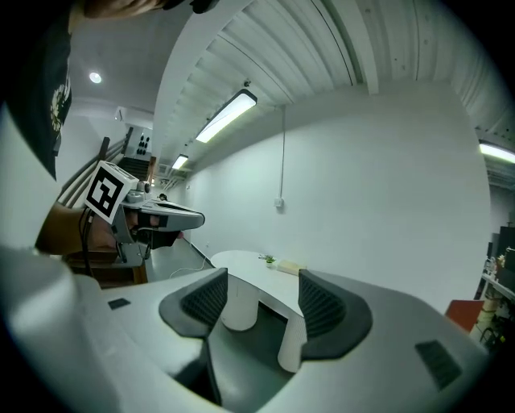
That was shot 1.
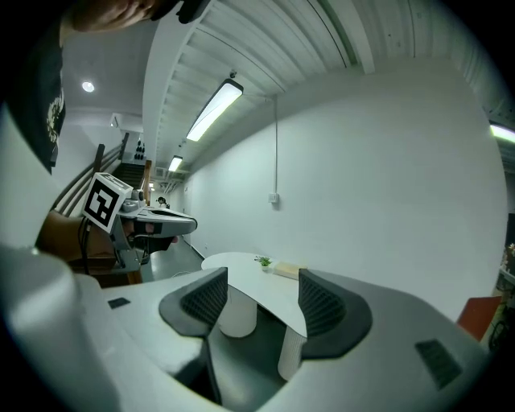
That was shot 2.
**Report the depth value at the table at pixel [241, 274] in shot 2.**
78.2 centimetres

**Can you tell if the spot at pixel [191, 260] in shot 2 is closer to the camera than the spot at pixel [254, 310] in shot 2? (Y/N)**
N

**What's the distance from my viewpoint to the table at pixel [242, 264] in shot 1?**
95.3 centimetres

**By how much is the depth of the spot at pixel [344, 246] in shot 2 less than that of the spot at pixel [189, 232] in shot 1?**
237.5 centimetres

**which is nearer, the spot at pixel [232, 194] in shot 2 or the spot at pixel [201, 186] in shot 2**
the spot at pixel [232, 194] in shot 2

